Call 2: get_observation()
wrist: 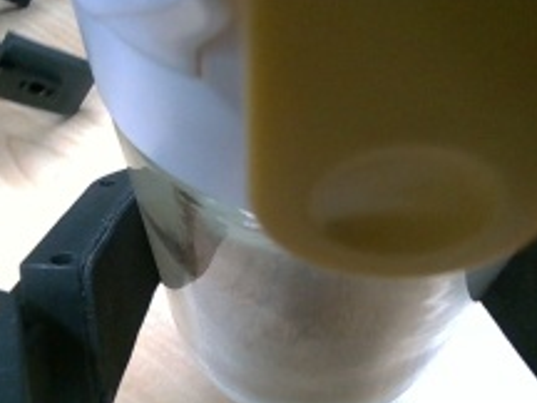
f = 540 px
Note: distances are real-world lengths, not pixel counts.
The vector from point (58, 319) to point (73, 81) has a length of 12cm.
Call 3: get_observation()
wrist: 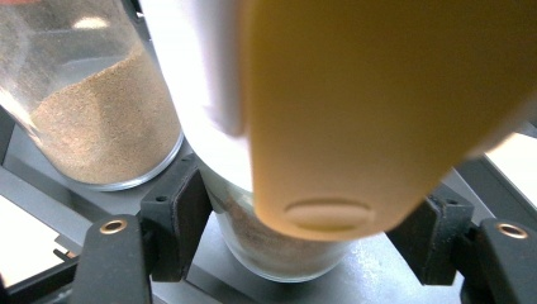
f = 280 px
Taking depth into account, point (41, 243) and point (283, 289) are 22cm apart.
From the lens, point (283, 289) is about 16cm away.
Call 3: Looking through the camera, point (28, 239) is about 24cm away.
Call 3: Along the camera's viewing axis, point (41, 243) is 24cm out.
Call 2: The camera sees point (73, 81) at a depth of 17cm.
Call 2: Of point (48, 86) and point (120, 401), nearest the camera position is point (120, 401).
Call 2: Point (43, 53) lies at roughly 16cm from the camera.
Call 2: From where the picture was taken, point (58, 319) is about 7cm away.
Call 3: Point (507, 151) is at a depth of 30cm.
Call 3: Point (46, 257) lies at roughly 23cm from the camera.
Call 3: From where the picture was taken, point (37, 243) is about 24cm away.
